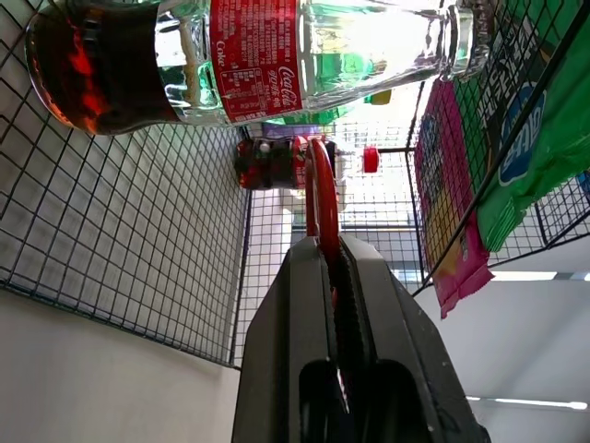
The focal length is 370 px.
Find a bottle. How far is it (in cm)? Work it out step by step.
Pixel: (115, 68)
Endpoints: (29, 66), (481, 66)
Span in pixels = 481 - 29 = 452 px
Real span: about 17.2 cm
Depth = focal length * real span / span in pixels = 370 * 17.2 / 452 = 14.1 cm
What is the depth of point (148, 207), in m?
0.23
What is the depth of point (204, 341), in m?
0.31
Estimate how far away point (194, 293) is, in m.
0.29
